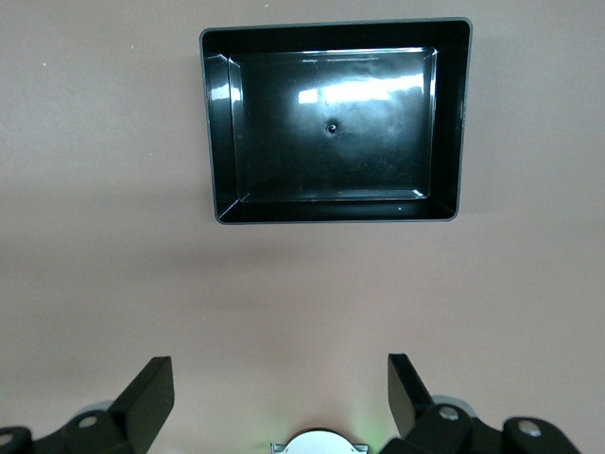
Operator: What's the additional depth of the spot at column 558, row 323 compared with the spot at column 461, row 138?
A) 14.1 cm B) 56.5 cm C) 28.2 cm
Robot: A
Operator: What's the distance from my viewpoint to the spot at column 474, row 426?
A) 14.4 cm B) 10.1 cm
Robot: B
Operator: Estimate the distance between the camera and the spot at column 282, row 169.
A) 56.8 cm B) 99.7 cm
Robot: A
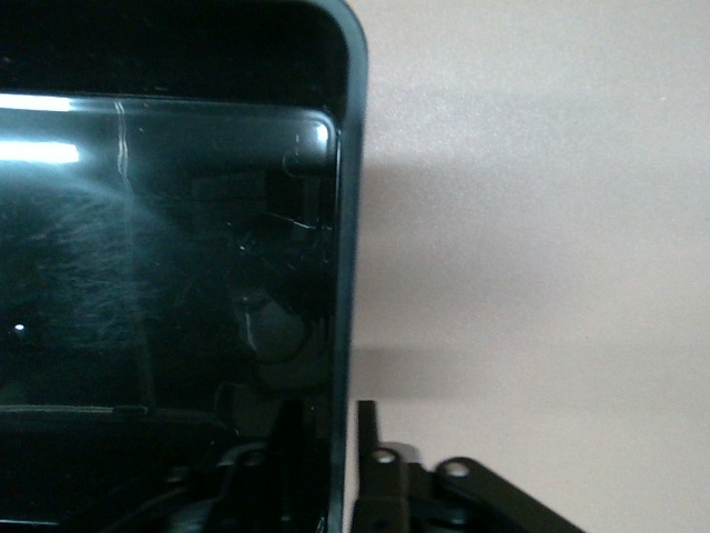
Operator: What's the additional depth of the spot at column 460, row 257 compared with the spot at column 286, row 469?
A) 24.8 cm B) 48.2 cm C) 12.8 cm D) 6.6 cm
Robot: D
Operator: What's the distance from my viewpoint to the spot at column 495, row 376?
A) 10.9 cm B) 20.2 cm
Robot: B
Operator: Estimate the distance between the camera and the spot at column 318, row 434.
A) 2.7 cm B) 18.6 cm C) 5.1 cm D) 9.7 cm
Robot: B
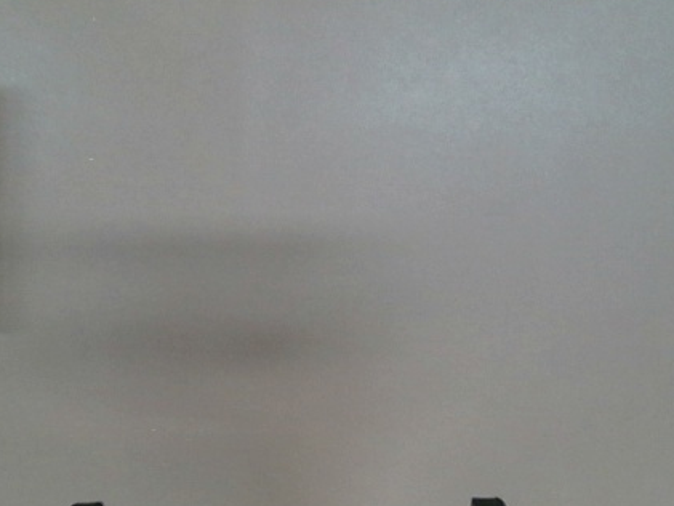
Operator: What's the distance from my viewpoint to the spot at column 601, row 394?
A) 62.3 cm B) 35.4 cm C) 20.1 cm
Robot: A
Operator: Estimate the distance between the camera and the spot at column 652, row 442.
A) 62.7 cm B) 6.4 cm C) 13.7 cm D) 29.3 cm
Robot: A
